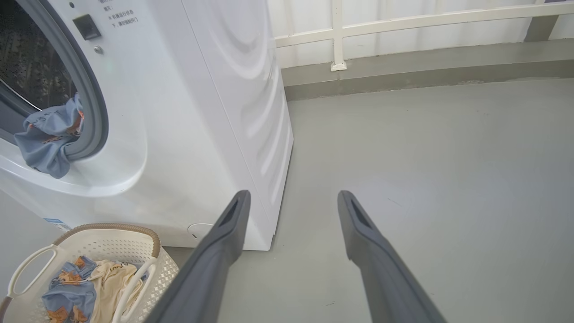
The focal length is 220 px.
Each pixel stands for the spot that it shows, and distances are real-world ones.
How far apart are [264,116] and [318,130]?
36.1 cm

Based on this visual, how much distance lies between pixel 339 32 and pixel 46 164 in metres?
0.942

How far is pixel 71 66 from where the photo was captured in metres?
0.240

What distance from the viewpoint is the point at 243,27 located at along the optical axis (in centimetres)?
35.7

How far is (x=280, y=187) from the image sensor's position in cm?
55.0

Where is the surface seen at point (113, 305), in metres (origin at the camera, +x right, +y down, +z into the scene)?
(-0.345, 0.293, 0.422)

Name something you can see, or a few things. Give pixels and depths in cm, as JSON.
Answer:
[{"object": "white railing", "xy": [403, 27], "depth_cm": 83.1}]

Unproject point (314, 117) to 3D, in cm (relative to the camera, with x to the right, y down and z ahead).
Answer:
(10.6, -15.9, 84.3)

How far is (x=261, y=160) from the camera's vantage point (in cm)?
42.4

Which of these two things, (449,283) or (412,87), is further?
(412,87)

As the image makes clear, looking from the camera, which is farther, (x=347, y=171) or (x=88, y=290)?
(x=347, y=171)

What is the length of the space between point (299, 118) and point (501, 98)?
26.36 inches

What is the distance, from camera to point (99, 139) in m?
0.318

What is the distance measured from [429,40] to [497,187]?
75.9 centimetres

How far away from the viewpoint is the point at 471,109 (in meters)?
0.680

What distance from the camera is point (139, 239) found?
0.443 m

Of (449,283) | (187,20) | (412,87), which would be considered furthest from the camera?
(412,87)

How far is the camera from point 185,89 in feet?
0.741
